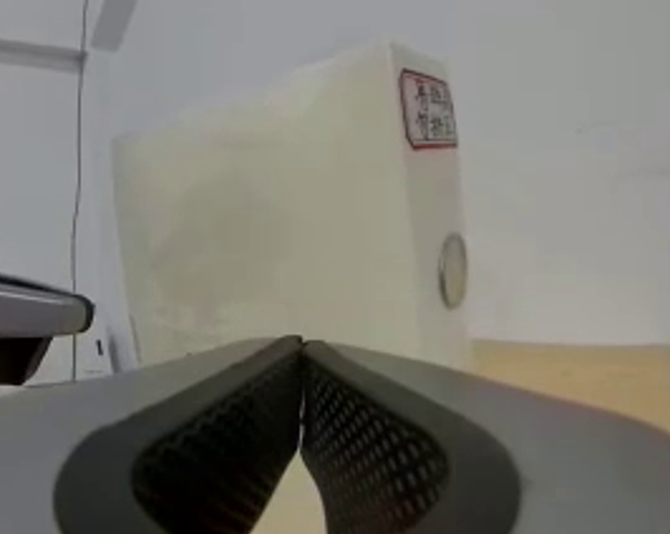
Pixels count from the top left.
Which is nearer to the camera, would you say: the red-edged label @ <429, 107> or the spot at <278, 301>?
the red-edged label @ <429, 107>
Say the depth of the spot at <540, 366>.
511mm
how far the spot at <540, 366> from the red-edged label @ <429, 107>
495mm
